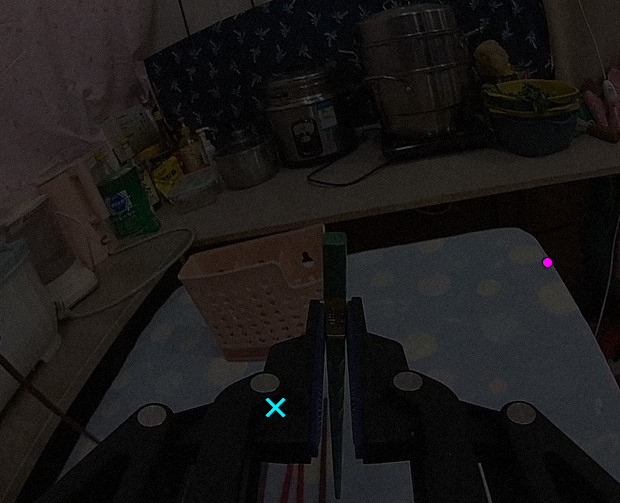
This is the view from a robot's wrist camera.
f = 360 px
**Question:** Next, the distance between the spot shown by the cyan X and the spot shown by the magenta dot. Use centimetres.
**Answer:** Approx. 51.7 cm.

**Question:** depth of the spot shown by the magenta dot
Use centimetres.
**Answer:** Approx. 45.2 cm.

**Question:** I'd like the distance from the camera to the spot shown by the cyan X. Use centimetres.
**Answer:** Approx. 7.2 cm.

